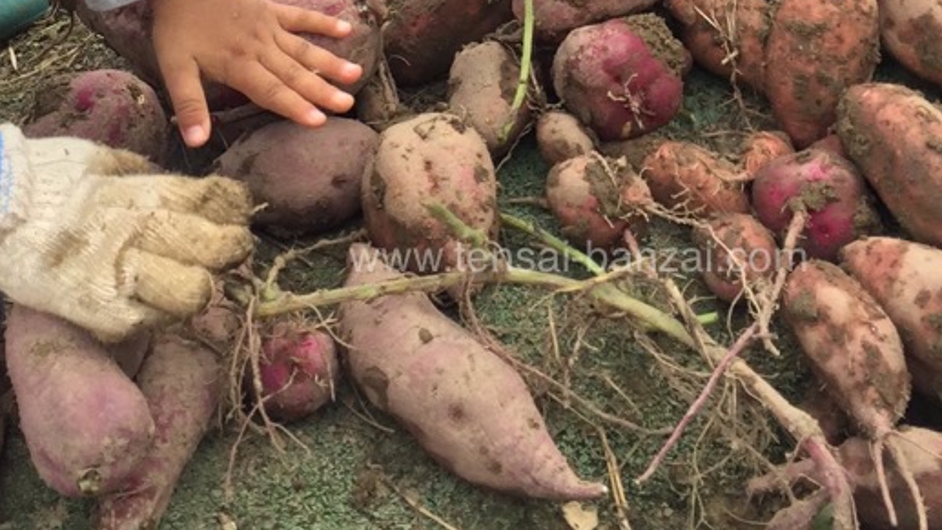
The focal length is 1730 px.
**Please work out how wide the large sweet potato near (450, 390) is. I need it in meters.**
0.06m.

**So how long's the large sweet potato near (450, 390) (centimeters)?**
16cm.

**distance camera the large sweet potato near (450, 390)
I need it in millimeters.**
917mm.

